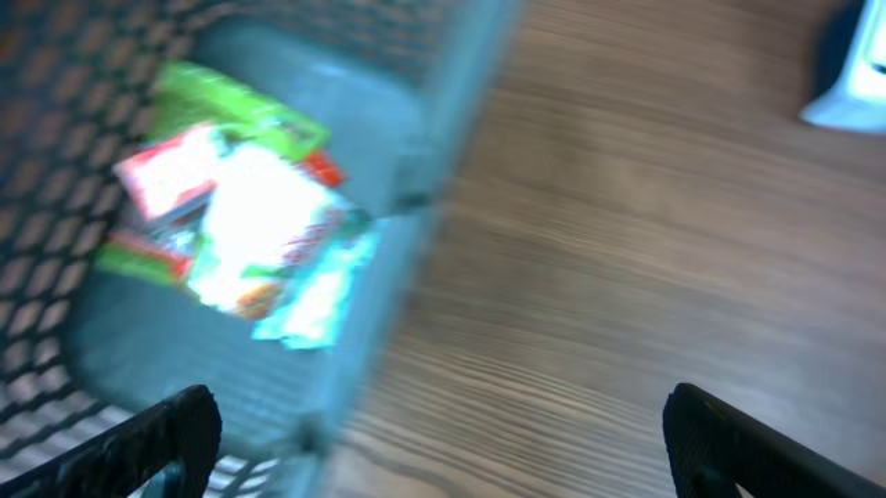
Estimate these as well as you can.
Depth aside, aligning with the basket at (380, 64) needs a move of 5.6 centimetres to the left and 4.6 centimetres up.
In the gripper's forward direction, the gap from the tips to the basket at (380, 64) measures 35.5 centimetres.
